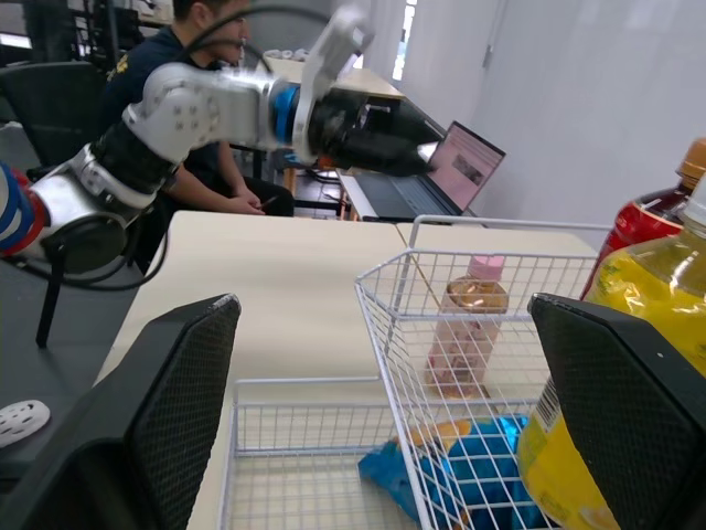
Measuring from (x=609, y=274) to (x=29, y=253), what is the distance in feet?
1.19

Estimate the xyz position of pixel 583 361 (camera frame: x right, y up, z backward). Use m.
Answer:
(0.044, -0.018, -0.082)

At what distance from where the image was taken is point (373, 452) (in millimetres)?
335

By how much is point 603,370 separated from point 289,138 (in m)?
0.31

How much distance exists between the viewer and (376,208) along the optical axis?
1118mm

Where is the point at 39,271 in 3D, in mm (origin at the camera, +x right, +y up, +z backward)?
(-240, -3, -326)

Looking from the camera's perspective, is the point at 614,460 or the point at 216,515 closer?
the point at 614,460

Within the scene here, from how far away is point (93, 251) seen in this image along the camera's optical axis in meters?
0.34

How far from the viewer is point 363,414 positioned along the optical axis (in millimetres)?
404

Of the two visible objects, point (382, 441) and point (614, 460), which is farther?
point (382, 441)

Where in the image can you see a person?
(147, 69)

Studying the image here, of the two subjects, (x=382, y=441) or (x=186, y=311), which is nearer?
(x=186, y=311)

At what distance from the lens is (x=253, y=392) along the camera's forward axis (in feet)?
1.35

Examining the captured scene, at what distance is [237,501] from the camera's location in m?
0.32

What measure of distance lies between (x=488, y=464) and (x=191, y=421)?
21.2 cm

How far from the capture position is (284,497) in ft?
1.06

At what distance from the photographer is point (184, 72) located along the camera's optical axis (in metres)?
0.32

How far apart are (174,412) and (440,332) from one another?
0.34m

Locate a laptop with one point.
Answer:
[440, 177]
